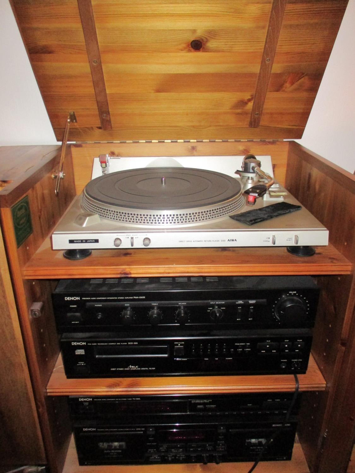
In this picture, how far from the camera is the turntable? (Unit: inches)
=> 33 in, roughly.
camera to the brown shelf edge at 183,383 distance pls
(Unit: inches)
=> About 36 in from the camera.
